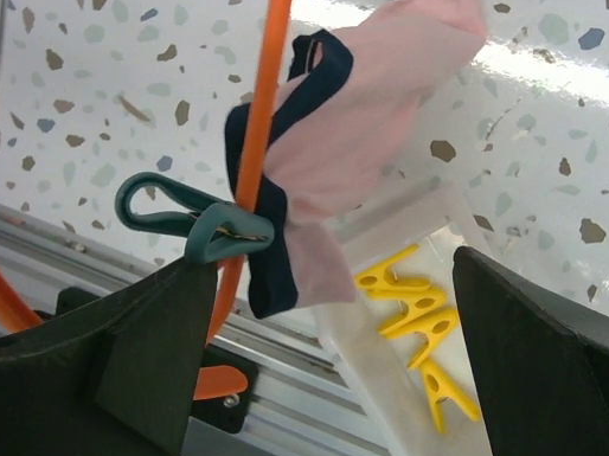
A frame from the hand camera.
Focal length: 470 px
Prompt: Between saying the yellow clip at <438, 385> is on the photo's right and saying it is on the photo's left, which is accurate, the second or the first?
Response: the first

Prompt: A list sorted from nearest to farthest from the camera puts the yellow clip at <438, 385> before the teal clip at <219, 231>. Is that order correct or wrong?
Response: wrong

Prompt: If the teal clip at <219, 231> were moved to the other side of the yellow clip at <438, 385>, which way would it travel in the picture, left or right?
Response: right

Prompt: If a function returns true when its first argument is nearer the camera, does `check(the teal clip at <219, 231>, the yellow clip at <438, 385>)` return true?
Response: yes

